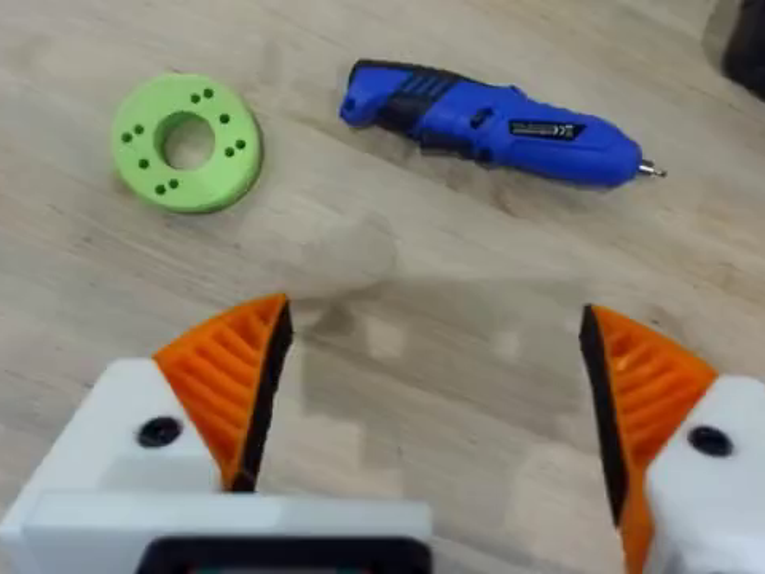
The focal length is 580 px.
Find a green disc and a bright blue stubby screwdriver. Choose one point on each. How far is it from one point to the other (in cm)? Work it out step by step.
Green disc: at (177, 98), depth ~ 36.8 cm
Bright blue stubby screwdriver: at (470, 118), depth ~ 37.3 cm
Gap across the image ~ 18.6 cm
Depth gap = 37.3 - 36.8 = 0.5 cm
Straight-line distance = sqrt(gap across the image**2 + depth gap**2) = sqrt(18.6**2 + 0.5**2) = 18.6 cm
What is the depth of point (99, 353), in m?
0.375
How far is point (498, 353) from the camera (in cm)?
41.0
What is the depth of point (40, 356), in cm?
37.0
